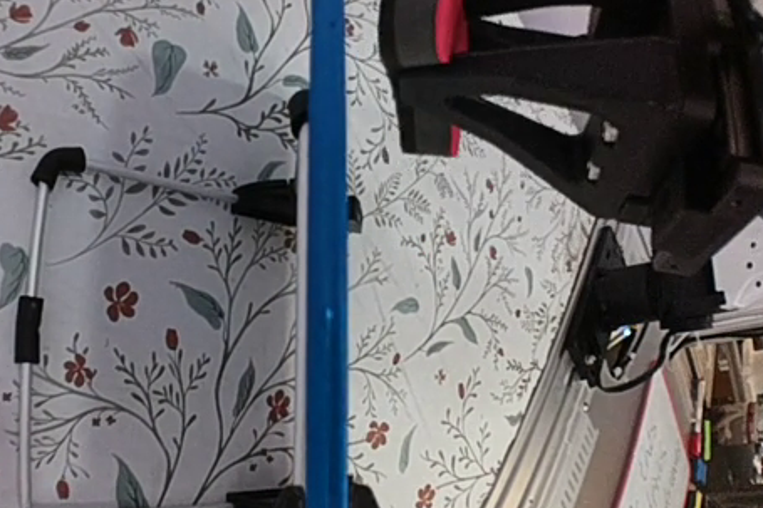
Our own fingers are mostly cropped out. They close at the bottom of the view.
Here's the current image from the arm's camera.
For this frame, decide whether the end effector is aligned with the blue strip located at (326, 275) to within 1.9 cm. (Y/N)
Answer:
N.
